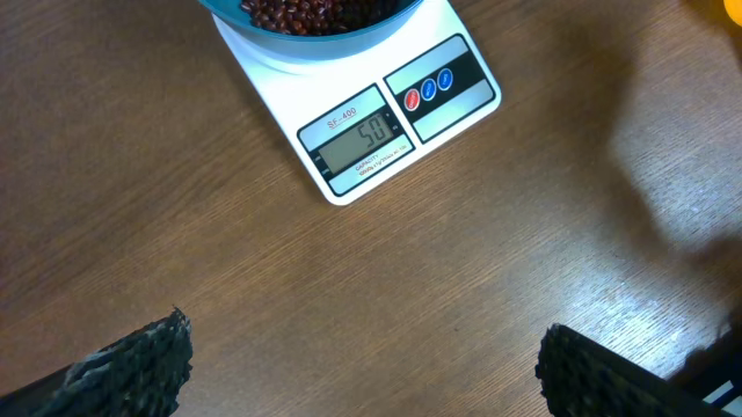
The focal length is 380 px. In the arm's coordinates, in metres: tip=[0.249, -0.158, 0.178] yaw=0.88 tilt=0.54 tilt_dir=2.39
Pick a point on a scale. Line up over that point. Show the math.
Scale: at (369, 108)
Going straight down, the gripper lands at: (361, 275)
Gap right in the image ≈ 0.004 m
Gap up in the image ≈ 0.120 m
Image right, in the arm's axes = (cos(yaw), sin(yaw)) = (cos(0.88), sin(0.88)) = (0.637, 0.771)
Image up, in the arm's axes = (-sin(yaw), cos(yaw)) = (-0.771, 0.637)
Move = gap right * image right + gap up * image up = 0.004 * (0.637, 0.771) + 0.120 * (-0.771, 0.637) = (-0.090, 0.080) m
Target = tip + move = (0.249, -0.158) + (-0.090, 0.080) = (0.159, -0.078) m
Length of the move = sqrt((-0.090)^2 + 0.080^2) = 0.120 m
Lined up to begin with (within 0.02 m)? 0.120 >= 0.02, so no
